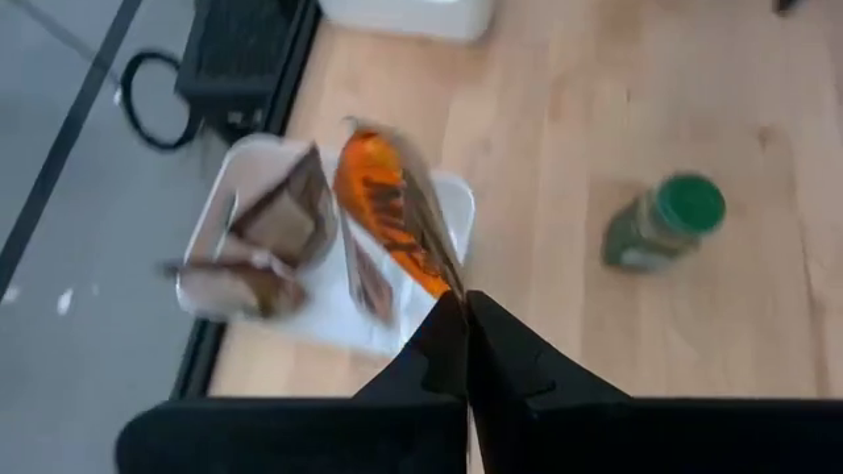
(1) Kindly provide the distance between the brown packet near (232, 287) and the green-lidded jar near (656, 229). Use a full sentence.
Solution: The brown packet near (232, 287) and the green-lidded jar near (656, 229) are 29.3 centimetres apart.
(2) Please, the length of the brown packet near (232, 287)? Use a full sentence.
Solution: End to end, the brown packet near (232, 287) spans about 9.6 centimetres.
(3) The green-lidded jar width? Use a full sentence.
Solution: A gripper closing on the green-lidded jar needs an opening of about 4.8 centimetres.
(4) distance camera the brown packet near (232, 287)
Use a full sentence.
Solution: Along the camera's viewing axis, the brown packet near (232, 287) is 29.3 centimetres out.
